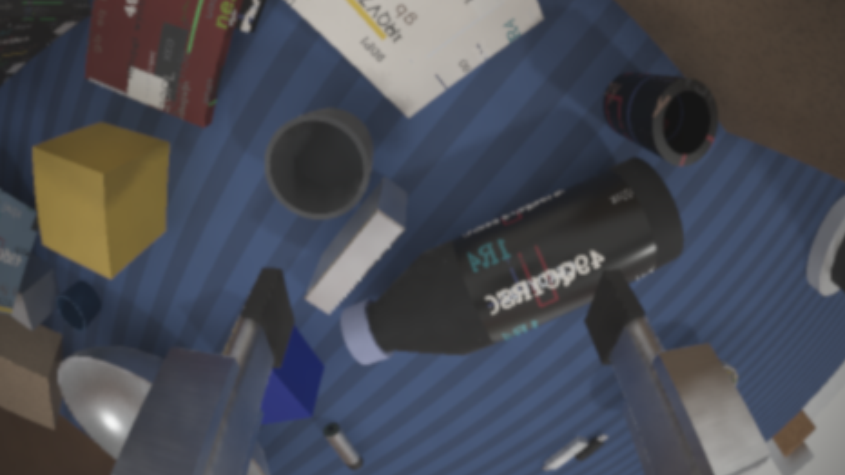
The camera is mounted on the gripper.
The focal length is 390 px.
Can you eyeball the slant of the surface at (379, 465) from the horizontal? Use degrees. 0 degrees
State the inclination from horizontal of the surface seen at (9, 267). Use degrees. 90 degrees
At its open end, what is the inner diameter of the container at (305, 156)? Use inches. 1.5 inches
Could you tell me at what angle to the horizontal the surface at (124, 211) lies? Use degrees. 90 degrees
